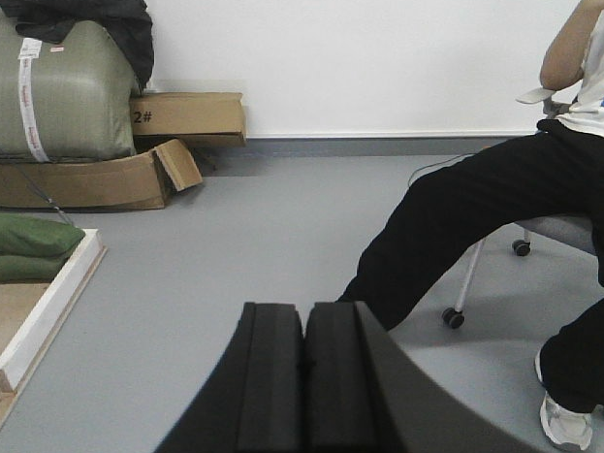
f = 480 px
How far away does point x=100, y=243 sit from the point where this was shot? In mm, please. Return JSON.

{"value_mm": 1731}

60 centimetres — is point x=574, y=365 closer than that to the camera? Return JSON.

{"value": false}

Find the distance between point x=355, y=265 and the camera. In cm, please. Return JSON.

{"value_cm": 167.2}

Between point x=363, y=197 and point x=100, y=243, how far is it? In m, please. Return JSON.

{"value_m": 1.065}

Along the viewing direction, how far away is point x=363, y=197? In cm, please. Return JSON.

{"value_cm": 209.8}

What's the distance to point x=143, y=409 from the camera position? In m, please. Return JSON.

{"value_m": 1.177}

